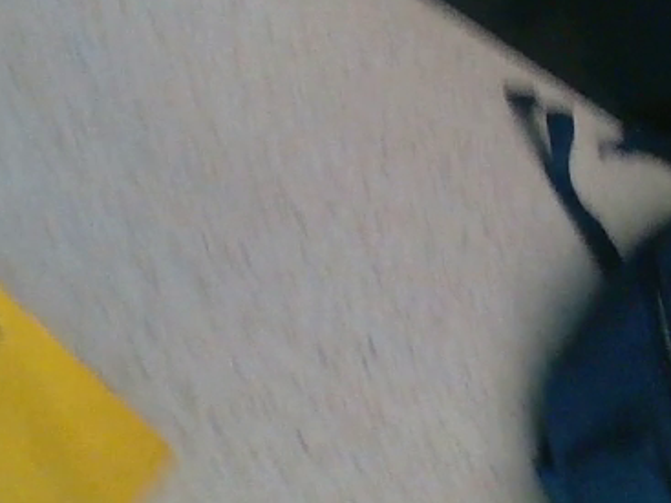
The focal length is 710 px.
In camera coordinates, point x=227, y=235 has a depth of 29.3 cm.
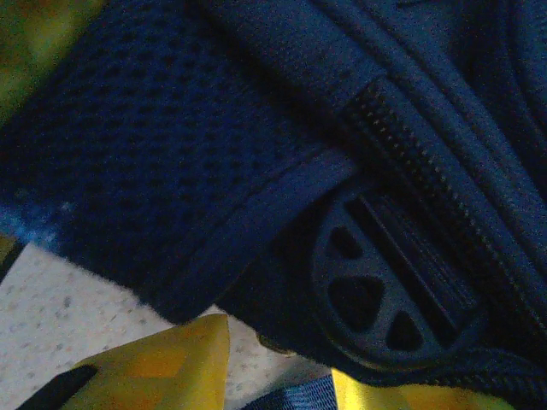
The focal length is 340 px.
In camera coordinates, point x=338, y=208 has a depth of 5.7 cm.
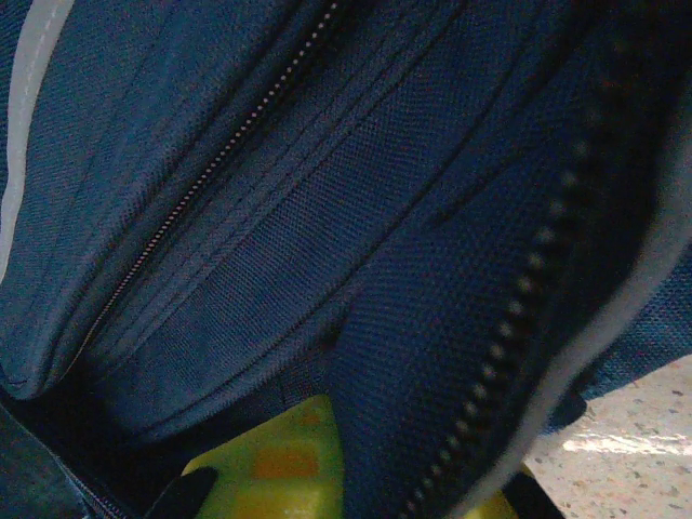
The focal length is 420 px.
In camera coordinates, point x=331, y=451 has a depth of 6.9 cm.
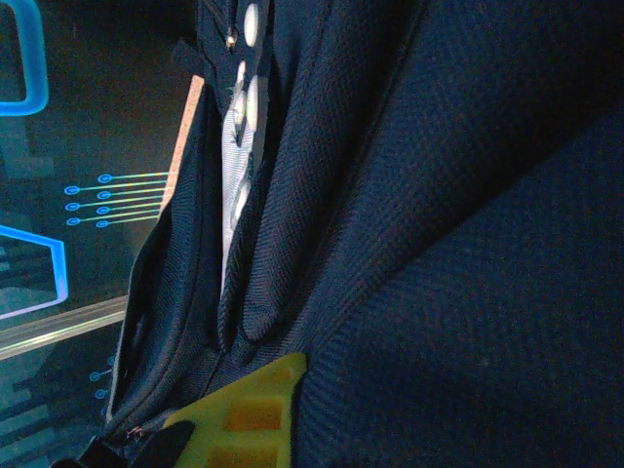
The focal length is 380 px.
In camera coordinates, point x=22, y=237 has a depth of 52.5 cm.
